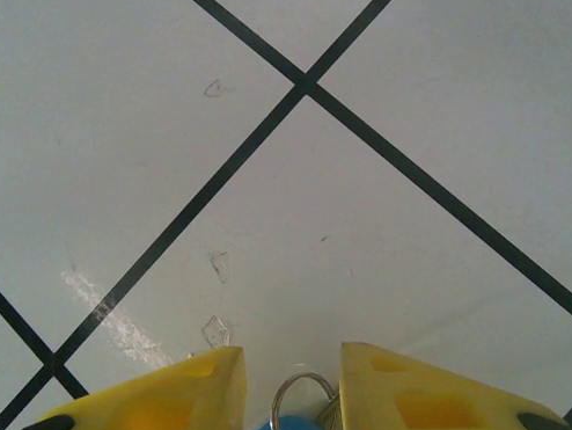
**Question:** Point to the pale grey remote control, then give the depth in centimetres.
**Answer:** Pale grey remote control not found.

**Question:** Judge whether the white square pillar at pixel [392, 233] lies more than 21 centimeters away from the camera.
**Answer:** Not in view.

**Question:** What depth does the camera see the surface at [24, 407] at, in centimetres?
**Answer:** 12.2 centimeters.

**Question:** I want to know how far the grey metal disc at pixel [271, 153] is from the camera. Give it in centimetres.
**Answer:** No grey metal disc in this image.

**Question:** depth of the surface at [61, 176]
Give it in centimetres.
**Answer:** 12.7 centimeters.

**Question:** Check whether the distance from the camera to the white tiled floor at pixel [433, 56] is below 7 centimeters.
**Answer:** No.

